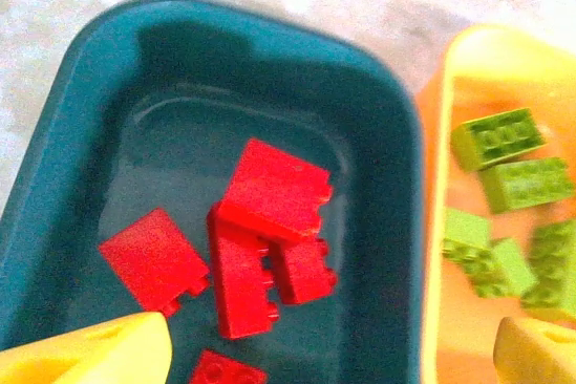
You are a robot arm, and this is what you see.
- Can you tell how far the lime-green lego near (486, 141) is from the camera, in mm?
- approximately 285 millimeters
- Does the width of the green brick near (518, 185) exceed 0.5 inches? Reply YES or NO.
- YES
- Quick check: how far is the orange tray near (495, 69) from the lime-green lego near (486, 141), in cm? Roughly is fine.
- approximately 5 centimeters
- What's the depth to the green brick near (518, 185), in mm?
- approximately 279 millimeters
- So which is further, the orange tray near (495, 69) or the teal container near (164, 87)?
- the orange tray
